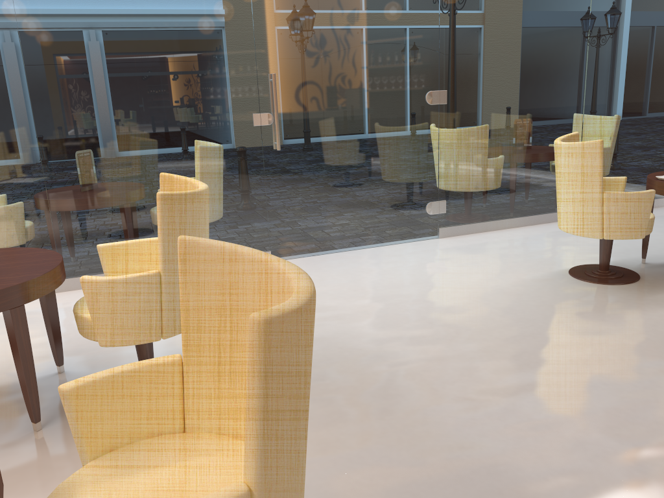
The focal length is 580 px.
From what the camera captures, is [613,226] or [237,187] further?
[237,187]

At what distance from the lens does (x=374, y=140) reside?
501 centimetres

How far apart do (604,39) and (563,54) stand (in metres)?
0.51

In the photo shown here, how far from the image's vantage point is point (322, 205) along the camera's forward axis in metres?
4.99

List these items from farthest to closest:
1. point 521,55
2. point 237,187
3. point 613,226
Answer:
point 521,55 → point 237,187 → point 613,226

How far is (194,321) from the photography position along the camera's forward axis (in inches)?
63.1

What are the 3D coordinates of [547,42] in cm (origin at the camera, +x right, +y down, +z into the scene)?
(202, -193, 539)

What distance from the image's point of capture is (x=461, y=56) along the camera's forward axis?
512 cm

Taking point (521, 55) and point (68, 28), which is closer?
point (68, 28)

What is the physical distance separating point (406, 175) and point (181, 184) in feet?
8.86

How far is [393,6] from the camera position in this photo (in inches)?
189

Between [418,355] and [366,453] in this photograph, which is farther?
[418,355]

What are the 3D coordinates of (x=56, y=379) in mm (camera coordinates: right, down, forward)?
(-1443, 681, 3014)

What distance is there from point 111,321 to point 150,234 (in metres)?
2.17

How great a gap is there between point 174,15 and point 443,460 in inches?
143

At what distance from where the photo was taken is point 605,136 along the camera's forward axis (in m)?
5.88

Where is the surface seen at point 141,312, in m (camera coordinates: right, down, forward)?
(-0.82, 0.28, 2.49)

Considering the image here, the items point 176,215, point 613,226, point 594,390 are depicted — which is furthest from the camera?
point 613,226

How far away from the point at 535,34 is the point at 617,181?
5.92 ft

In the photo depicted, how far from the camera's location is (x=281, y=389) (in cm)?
107

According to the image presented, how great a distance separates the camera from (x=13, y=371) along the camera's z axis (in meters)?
3.13

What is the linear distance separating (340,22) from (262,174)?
1388 millimetres

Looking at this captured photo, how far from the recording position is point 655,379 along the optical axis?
274 centimetres
